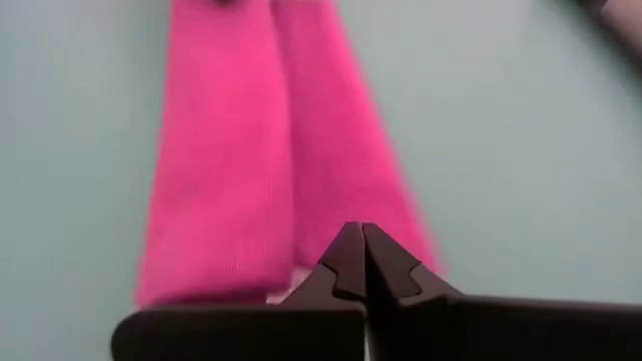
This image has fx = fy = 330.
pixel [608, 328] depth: 3.5 centimetres.
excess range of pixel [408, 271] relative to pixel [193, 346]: 3.5 centimetres.
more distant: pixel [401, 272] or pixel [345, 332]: Pixel [401, 272].
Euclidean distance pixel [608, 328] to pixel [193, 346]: 4.5 centimetres.
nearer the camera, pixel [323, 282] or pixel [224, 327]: Pixel [224, 327].
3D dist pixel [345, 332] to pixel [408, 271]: 3.9 centimetres.
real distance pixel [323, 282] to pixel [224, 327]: 3.3 centimetres.
